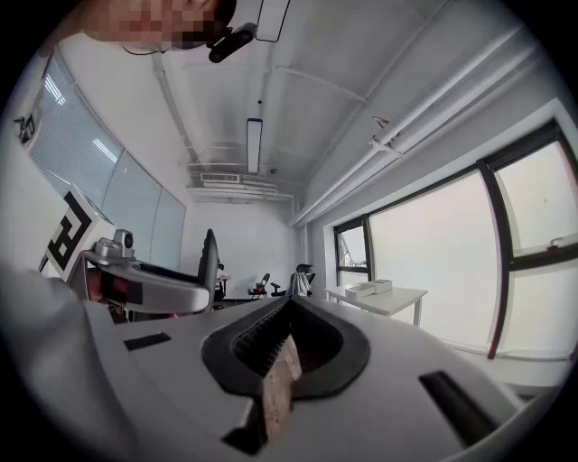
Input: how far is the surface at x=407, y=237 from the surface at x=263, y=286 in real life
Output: ~2.75 m.
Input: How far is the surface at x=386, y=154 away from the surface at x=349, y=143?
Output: ~1.05 m.
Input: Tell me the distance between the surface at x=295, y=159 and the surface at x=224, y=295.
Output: ~3.26 m.
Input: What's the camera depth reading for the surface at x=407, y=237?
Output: ~1.39 m.
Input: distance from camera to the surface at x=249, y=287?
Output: ~3.20 m.
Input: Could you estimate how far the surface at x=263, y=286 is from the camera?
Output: ~2.81 m.
